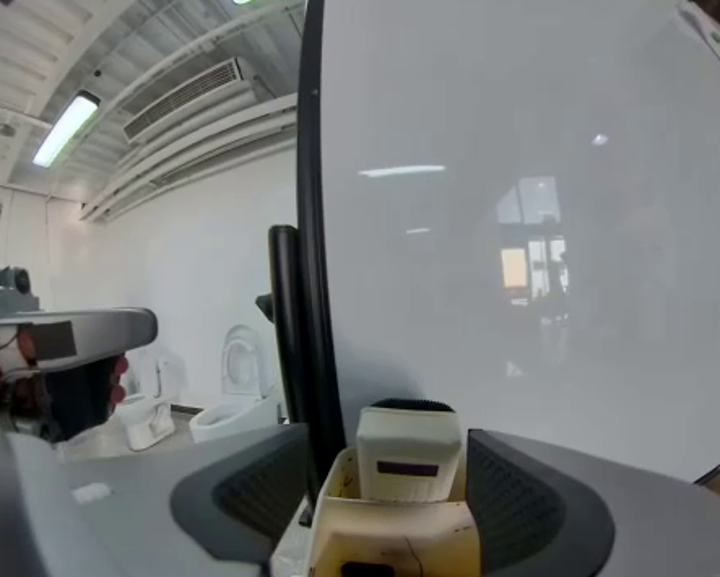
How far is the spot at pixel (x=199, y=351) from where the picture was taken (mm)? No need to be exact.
2325 mm
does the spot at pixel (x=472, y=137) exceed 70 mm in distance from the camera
yes
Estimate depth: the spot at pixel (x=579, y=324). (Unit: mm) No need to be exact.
135 mm
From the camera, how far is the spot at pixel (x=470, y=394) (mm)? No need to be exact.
151 mm
